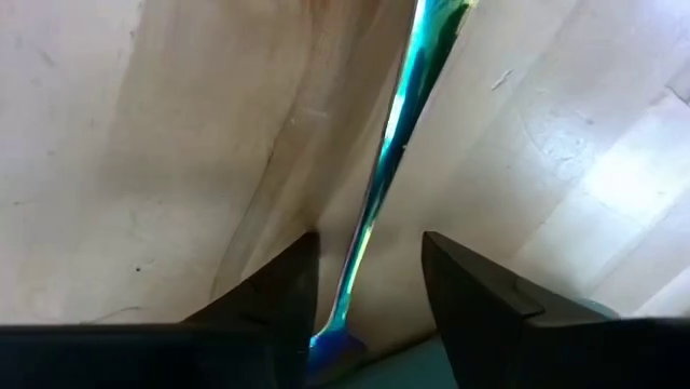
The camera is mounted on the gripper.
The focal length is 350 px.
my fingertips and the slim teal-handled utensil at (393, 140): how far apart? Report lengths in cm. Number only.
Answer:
3.6
